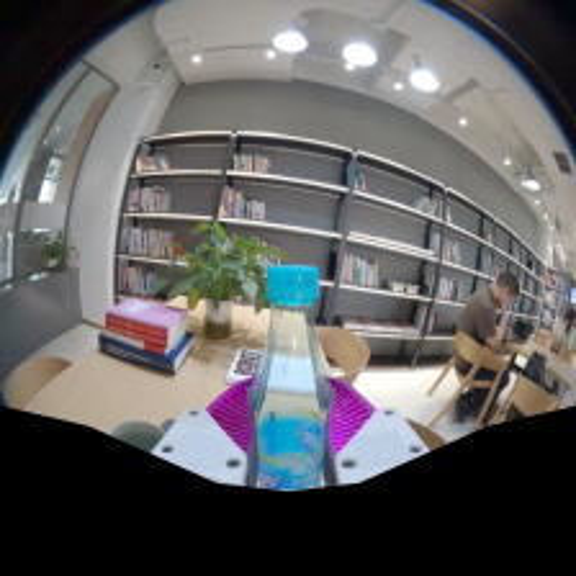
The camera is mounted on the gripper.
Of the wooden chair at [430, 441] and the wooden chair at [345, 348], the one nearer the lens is the wooden chair at [430, 441].
